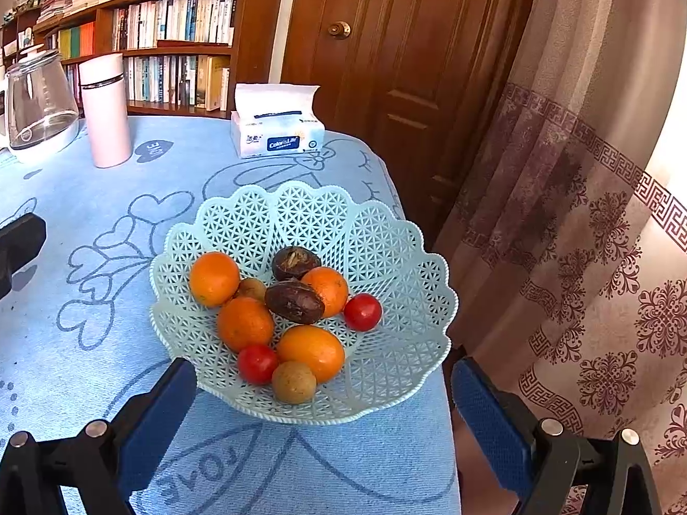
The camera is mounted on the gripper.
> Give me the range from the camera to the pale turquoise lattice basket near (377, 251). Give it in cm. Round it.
The depth is 28 centimetres.
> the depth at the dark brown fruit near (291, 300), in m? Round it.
Around 0.20 metres.
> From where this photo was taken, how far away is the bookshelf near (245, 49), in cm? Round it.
Maybe 86 centimetres.
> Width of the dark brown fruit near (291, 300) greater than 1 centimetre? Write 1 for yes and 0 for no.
1
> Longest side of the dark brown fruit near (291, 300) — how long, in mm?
It's about 39 millimetres long.
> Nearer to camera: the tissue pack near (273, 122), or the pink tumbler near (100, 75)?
The pink tumbler is closest.
